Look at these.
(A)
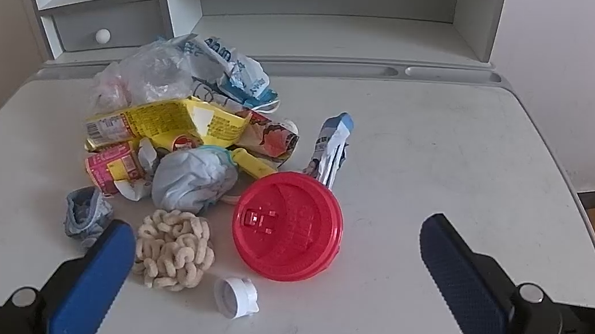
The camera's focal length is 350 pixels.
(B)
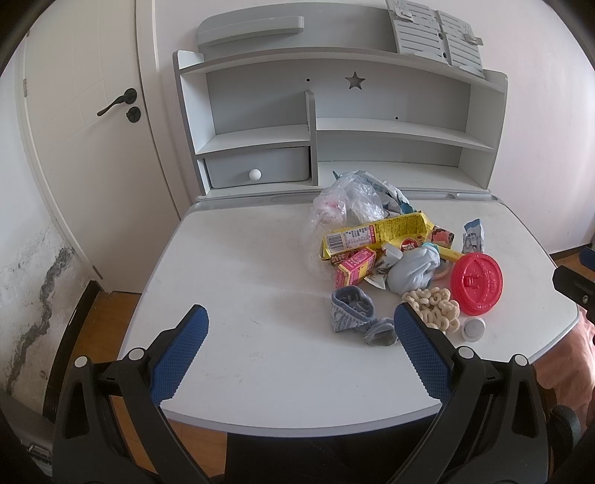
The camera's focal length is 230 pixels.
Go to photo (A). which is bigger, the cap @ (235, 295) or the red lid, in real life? The red lid
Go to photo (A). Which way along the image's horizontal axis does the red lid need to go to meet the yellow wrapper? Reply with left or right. Left
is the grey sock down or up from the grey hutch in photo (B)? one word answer Down
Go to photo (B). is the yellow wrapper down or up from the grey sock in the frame Up
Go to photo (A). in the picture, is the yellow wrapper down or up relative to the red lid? Up
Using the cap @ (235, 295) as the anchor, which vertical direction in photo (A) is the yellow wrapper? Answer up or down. Up
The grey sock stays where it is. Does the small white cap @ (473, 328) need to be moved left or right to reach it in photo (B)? Left
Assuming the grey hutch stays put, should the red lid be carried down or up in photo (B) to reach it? Up
